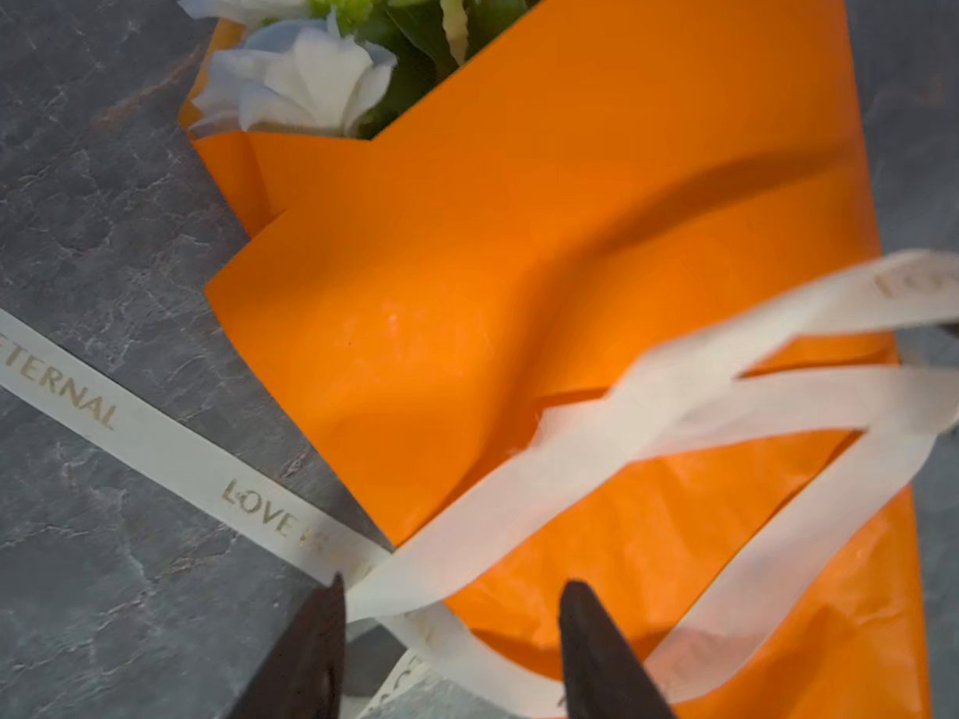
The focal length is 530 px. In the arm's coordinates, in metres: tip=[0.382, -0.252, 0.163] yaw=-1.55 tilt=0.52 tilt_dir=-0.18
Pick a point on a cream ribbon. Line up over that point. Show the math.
Cream ribbon: at (694, 394)
Going straight down, the gripper lands at: (401, 475)
Offset right in the picture ≈ 0.096 m
Offset up in the picture ≈ 0.031 m
Picture right, in the arm's axes = (cos(yaw), sin(yaw)) = (cos(-1.55), sin(-1.55)) = (0.021, -1.000)
Picture up, in the arm's axes = (-sin(yaw), cos(yaw)) = (1.000, 0.021)
Move = offset right × picture right + offset up × picture up = 0.096 × (0.021, -1.000) + 0.031 × (1.000, 0.021) = (0.033, -0.095) m
New position = tip + move = (0.382, -0.252) + (0.033, -0.095) = (0.415, -0.347) m
Length of the move = √(0.033² + (-0.095)²) = 0.101 m
Lined up already (within 0.02 m)? 0.101 ≥ 0.02, so no
